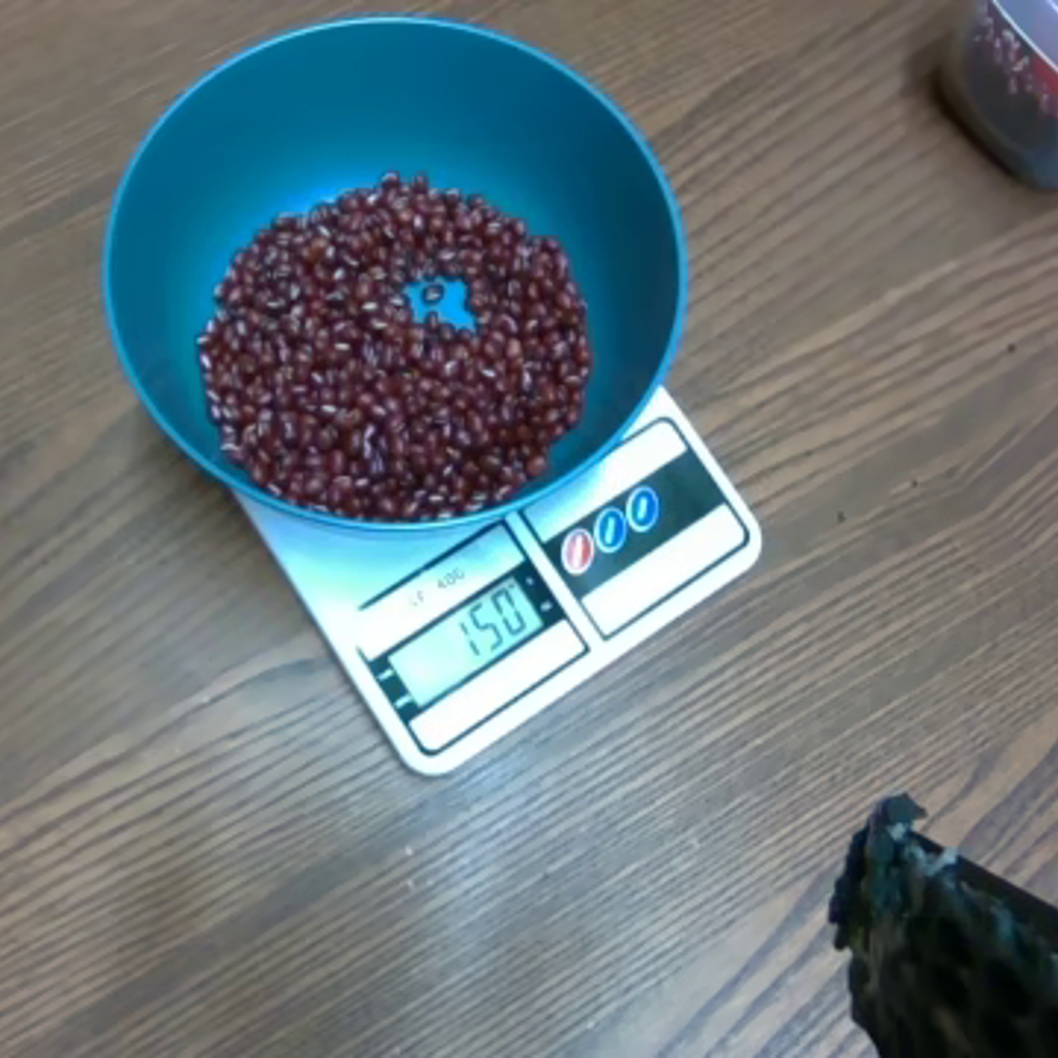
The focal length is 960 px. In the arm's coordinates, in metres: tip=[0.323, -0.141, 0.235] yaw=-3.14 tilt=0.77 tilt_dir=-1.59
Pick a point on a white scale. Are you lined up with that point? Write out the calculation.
White scale: at (474, 618)
Going straight down, the gripper lands at: (383, 851)
Gap right in the picture ≈ 0.030 m
Gap up in the picture ≈ 0.078 m
Picture right, in the arm's axes = (cos(yaw), sin(yaw)) = (cos(-3.14), sin(-3.14)) = (-1.000, -0.002)
Picture up, in the arm's axes = (-sin(yaw), cos(yaw)) = (0.002, -1.000)
Move = gap right × picture right + gap up × picture up = 0.030 × (-1.000, -0.002) + 0.078 × (0.002, -1.000) = (-0.030, -0.078) m
New position = tip + move = (0.323, -0.141) + (-0.030, -0.078) = (0.293, -0.219) m
Length of the move = √((-0.030)² + (-0.078)²) = 0.084 m
Lined up (within 0.02 m)? 0.084 ≥ 0.02, so no
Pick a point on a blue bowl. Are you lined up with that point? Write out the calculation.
Blue bowl: at (371, 98)
Going straight down, the gripper lands at: (383, 851)
Gap right in the picture ≈ -0.008 m
Gap up in the picture ≈ 0.241 m
Picture right, in the arm's axes = (cos(yaw), sin(yaw)) = (cos(-3.14), sin(-3.14)) = (-1.000, -0.002)
Picture up, in the arm's axes = (-sin(yaw), cos(yaw)) = (0.002, -1.000)
Move = gap right × picture right + gap up × picture up = -0.008 × (-1.000, -0.002) + 0.241 × (0.002, -1.000) = (0.008, -0.241) m
New position = tip + move = (0.323, -0.141) + (0.008, -0.241) = (0.331, -0.382) m
Length of the move = √(0.008² + (-0.241)²) = 0.241 m
Lined up (within 0.02 m)? 0.241 ≥ 0.02, so no
